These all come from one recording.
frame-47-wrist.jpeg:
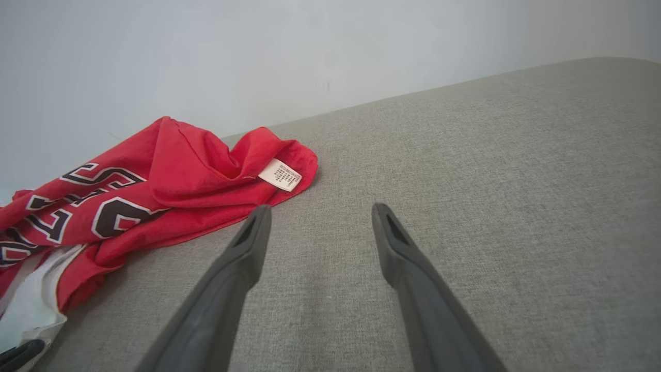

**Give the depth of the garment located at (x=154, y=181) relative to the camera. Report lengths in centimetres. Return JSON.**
{"result_cm": 19.5}

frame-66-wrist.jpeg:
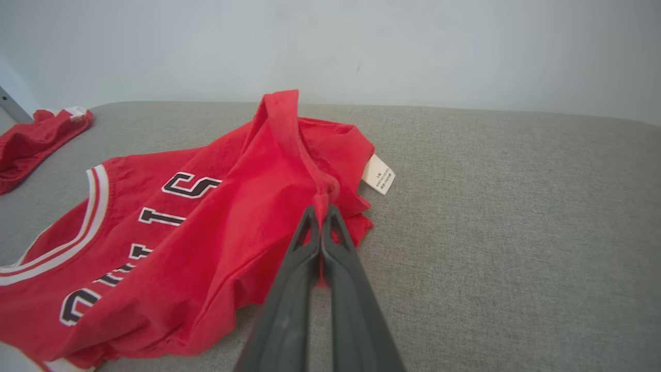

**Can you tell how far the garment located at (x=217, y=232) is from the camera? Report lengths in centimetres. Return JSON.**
{"result_cm": 17.1}

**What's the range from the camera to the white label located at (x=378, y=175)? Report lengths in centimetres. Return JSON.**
{"result_cm": 22.6}

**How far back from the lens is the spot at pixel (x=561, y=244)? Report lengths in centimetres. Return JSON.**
{"result_cm": 17.9}

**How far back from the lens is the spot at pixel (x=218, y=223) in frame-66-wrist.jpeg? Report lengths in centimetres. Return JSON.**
{"result_cm": 17.3}

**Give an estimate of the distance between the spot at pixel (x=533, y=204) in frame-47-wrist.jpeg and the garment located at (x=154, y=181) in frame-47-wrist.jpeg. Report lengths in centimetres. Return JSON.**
{"result_cm": 26.5}

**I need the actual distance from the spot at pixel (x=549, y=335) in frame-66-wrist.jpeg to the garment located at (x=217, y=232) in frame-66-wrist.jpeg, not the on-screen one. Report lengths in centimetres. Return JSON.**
{"result_cm": 21.5}

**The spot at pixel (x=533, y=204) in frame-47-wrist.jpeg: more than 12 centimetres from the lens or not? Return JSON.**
{"result": true}

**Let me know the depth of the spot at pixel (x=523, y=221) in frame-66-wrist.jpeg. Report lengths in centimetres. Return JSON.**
{"result_cm": 19.4}

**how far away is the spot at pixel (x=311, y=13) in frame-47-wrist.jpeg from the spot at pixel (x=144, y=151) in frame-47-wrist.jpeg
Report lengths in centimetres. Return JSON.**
{"result_cm": 36.7}

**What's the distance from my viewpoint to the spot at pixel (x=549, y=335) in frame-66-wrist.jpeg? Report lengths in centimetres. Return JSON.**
{"result_cm": 14.4}

